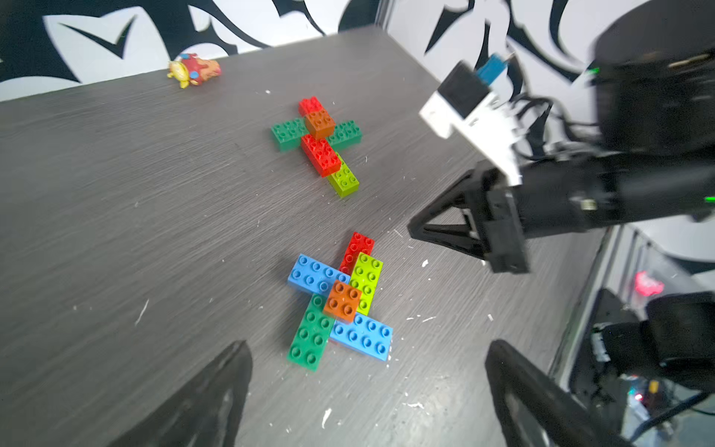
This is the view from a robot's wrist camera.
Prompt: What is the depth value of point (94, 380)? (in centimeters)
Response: 22.6 cm.

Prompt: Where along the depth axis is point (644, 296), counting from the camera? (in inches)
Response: 17.8 in.

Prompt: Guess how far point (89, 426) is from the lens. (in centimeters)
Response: 21.2 cm.

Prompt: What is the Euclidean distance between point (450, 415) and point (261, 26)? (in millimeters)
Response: 684 mm.

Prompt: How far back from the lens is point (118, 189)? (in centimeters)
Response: 31.1 cm.

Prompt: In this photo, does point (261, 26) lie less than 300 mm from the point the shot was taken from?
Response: No.

